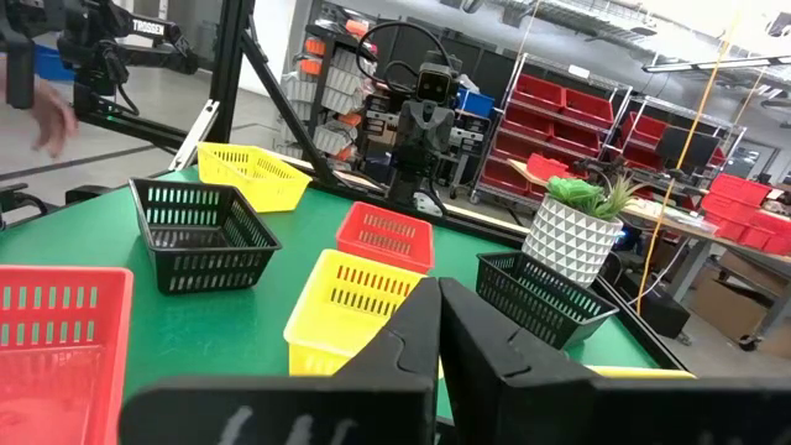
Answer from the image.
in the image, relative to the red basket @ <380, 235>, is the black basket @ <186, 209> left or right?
left
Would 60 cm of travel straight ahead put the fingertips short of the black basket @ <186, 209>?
nope
